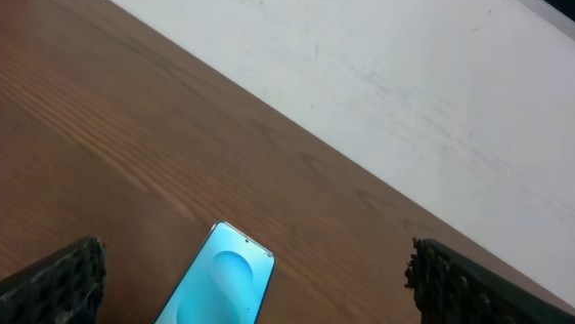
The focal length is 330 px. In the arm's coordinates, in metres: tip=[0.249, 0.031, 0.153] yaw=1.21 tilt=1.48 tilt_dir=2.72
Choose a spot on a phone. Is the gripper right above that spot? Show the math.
Phone: pixel (218, 294)
Spot straight below the gripper: below the image
Gap right in the image ≈ 0.061 m
Gap up in the image ≈ 0.097 m
Image right, in the arm's axes = (cos(yaw), sin(yaw)) = (cos(1.21), sin(1.21)) = (0.353, 0.936)
Image up, in the arm's axes = (-sin(yaw), cos(yaw)) = (-0.936, 0.353)
Move = gap right × image right + gap up × image up = 0.061 × (0.353, 0.936) + 0.097 × (-0.936, 0.353) = (-0.069, 0.091) m
Goal = tip + move = (0.249, 0.031) + (-0.069, 0.091) = (0.180, 0.122) m
Length of the move = √((-0.069)² + 0.091²) = 0.114 m
Lined up (within 0.02 m)? 0.114 ≥ 0.02, so no
